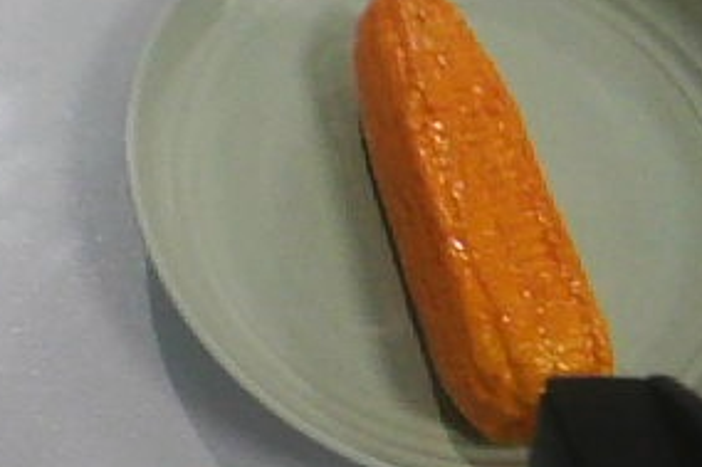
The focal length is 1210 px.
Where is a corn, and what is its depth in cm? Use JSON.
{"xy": [505, 307], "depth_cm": 28.9}
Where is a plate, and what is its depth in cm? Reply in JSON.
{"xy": [680, 139], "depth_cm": 36.2}
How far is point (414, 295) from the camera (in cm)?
31.4
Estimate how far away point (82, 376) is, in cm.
31.7
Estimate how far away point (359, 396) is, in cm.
31.1
